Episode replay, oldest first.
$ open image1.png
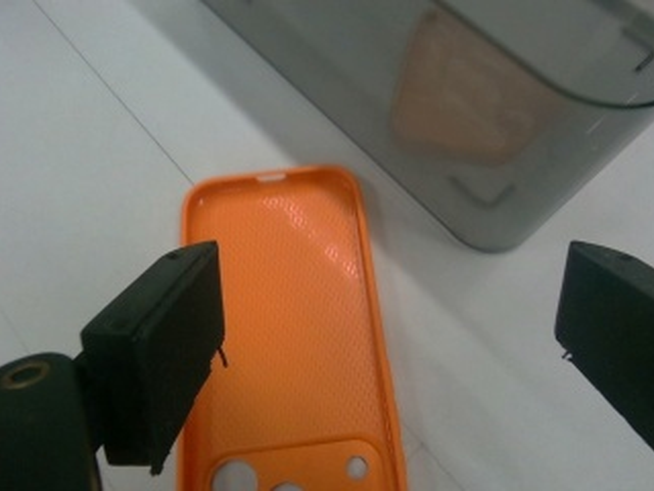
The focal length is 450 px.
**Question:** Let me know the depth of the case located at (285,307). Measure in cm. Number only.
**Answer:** 17.9

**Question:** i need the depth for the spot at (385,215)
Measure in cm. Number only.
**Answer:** 19.2

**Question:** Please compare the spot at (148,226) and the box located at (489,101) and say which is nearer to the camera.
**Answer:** box located at (489,101)

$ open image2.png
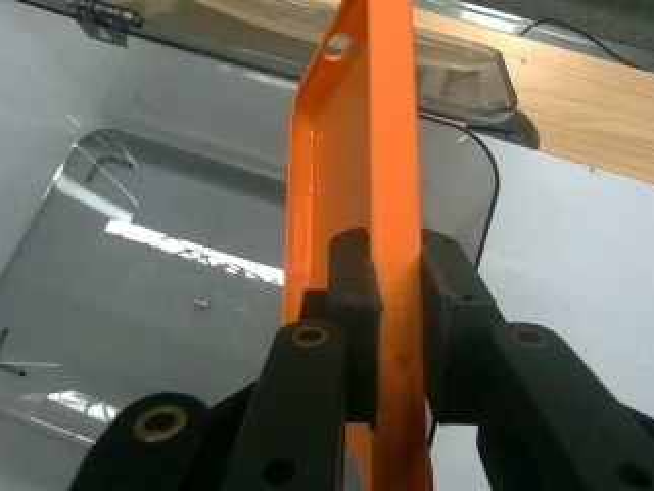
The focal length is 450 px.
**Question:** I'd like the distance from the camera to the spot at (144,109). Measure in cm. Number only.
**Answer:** 27.7

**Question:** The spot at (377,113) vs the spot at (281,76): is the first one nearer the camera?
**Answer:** yes

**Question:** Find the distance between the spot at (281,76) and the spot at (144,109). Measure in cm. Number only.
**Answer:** 13.5

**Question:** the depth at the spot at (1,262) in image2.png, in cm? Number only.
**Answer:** 25.4

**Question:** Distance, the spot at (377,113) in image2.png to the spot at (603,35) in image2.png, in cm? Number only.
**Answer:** 129.2

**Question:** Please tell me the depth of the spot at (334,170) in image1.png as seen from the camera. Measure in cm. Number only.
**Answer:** 19.2

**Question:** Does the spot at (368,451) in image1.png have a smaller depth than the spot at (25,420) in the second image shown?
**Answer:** yes

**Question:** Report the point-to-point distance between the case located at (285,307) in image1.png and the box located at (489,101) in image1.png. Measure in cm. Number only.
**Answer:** 10.9

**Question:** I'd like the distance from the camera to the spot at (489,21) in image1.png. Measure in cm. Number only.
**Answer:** 22.4

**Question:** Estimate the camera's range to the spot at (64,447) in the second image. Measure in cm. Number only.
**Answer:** 22.6

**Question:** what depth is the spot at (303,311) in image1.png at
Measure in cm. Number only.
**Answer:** 17.8

